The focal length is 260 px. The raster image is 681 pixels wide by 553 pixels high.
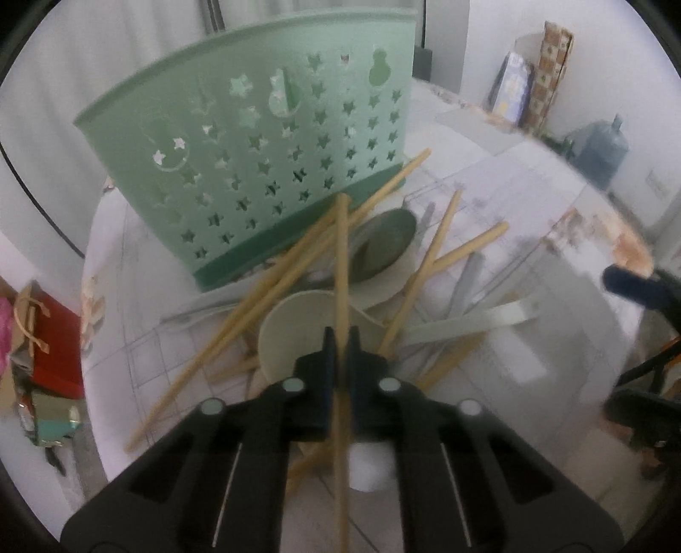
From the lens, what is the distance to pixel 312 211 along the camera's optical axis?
0.541 ft

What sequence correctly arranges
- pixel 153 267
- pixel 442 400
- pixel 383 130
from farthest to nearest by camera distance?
pixel 153 267 > pixel 383 130 > pixel 442 400

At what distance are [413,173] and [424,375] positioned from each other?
0.17 m

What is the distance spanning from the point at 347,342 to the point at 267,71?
122 mm

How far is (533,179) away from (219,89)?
0.910ft

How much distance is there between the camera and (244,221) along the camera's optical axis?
138 mm

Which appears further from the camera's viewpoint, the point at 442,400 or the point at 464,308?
the point at 464,308

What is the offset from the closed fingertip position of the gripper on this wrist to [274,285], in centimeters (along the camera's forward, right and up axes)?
(1.9, -3.9, 2.6)

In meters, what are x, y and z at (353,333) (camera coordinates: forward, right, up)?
(0.115, 0.005, -0.028)

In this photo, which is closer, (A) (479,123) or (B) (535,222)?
(B) (535,222)

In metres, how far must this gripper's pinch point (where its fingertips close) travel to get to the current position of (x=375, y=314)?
0.03

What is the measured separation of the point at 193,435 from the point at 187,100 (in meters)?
0.12

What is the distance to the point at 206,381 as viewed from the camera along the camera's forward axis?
5.15 inches

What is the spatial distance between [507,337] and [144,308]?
0.25 m

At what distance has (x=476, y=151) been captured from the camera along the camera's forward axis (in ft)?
0.75

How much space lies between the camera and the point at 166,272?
0.567 ft

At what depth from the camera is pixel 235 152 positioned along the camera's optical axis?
0.10m

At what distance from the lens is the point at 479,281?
0.16m

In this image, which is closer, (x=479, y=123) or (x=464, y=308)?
(x=464, y=308)

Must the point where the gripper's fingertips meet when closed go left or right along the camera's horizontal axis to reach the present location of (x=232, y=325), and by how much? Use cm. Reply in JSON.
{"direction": "left", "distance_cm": 6.5}

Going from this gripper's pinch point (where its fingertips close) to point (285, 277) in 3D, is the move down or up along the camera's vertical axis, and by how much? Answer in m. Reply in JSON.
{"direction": "up", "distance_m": 0.030}

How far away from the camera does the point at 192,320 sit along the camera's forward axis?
0.15 m

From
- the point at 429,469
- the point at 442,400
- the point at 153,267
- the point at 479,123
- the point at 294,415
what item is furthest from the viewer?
the point at 479,123

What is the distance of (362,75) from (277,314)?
127 mm

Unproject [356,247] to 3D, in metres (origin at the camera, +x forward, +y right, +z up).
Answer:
(0.162, 0.009, 0.014)

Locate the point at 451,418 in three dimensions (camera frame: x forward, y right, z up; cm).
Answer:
(6.2, 3.2, -4.3)

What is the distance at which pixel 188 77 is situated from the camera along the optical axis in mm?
64
